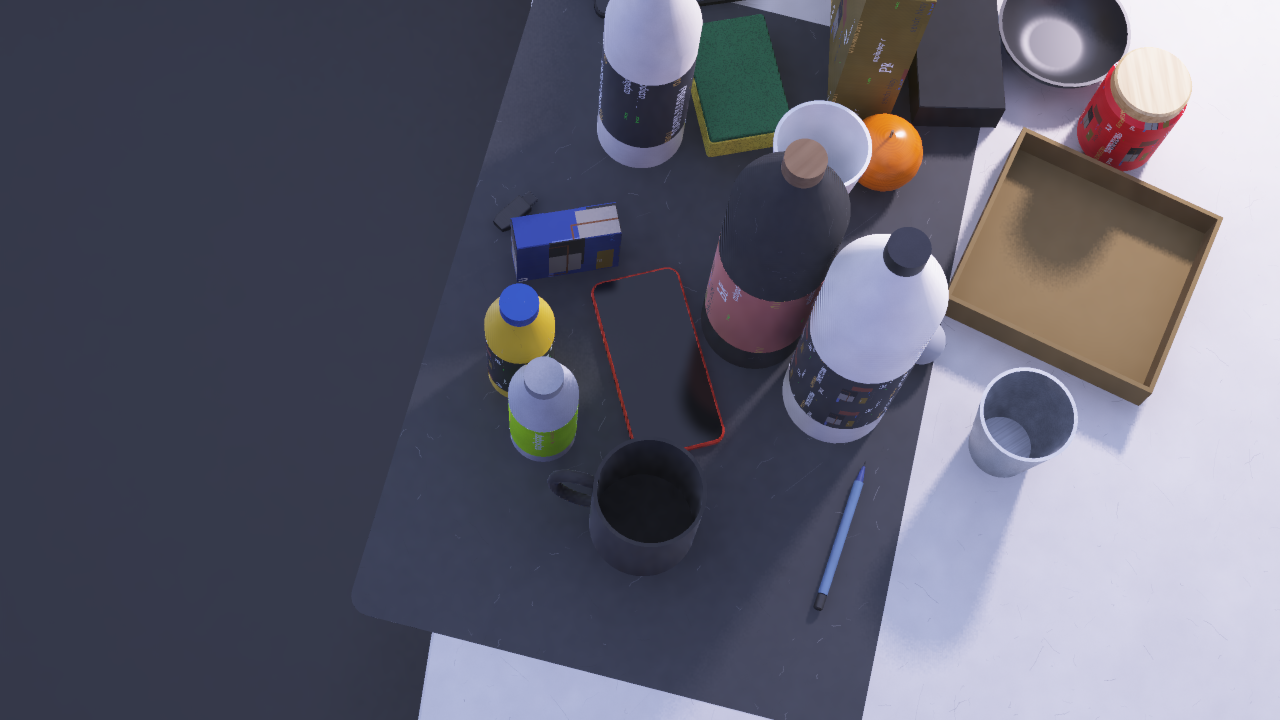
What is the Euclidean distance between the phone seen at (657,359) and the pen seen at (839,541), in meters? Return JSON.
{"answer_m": 0.21}
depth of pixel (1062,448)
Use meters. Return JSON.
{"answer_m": 1.36}
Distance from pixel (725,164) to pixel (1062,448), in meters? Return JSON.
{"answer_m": 0.39}
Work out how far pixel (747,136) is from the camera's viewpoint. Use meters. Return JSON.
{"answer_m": 1.50}
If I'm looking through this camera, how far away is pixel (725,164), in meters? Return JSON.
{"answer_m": 1.53}
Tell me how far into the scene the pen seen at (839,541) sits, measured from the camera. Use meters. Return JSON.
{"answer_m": 1.41}
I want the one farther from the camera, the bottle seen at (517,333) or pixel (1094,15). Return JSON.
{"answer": "pixel (1094,15)"}
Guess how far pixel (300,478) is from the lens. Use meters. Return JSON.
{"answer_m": 2.10}
